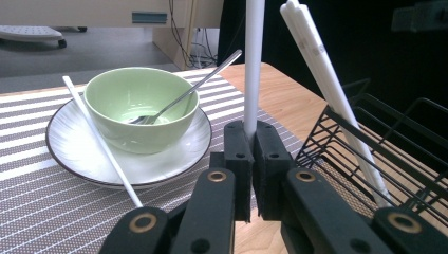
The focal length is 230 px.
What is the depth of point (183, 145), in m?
0.296
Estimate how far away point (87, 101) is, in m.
0.222
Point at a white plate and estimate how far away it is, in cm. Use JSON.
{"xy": [73, 145], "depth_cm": 25.3}
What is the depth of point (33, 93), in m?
0.321
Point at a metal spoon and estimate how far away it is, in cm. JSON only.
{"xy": [145, 119], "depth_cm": 27.3}
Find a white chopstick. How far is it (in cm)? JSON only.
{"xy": [78, 101], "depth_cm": 27.0}
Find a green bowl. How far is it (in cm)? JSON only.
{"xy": [128, 92], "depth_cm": 29.5}
